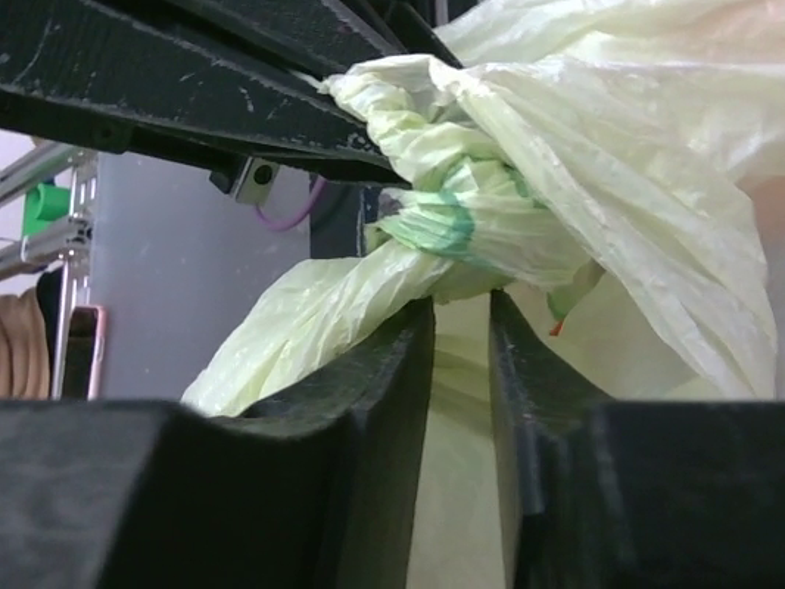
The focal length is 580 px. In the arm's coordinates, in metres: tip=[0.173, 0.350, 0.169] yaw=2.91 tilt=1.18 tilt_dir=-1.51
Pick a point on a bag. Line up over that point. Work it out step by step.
Bag: pixel (698, 103)
Where the gripper would land: (458, 304)
Error right in the image ≈ 0.060 m
Error up in the image ≈ 0.046 m
Image right, in the arm's axes = (cos(yaw), sin(yaw)) = (cos(2.91), sin(2.91)) = (-0.973, 0.230)
Image up, in the arm's axes = (-sin(yaw), cos(yaw)) = (-0.230, -0.973)
Move = error right * image right + error up * image up = 0.060 * (-0.973, 0.230) + 0.046 * (-0.230, -0.973) = (-0.069, -0.031) m
New position = tip + move = (0.173, 0.350) + (-0.069, -0.031) = (0.104, 0.319) m
Distance to move = sqrt((-0.069)^2 + (-0.031)^2) = 0.076 m
Lined up already (within 0.02 m)? 0.076 >= 0.02, so no
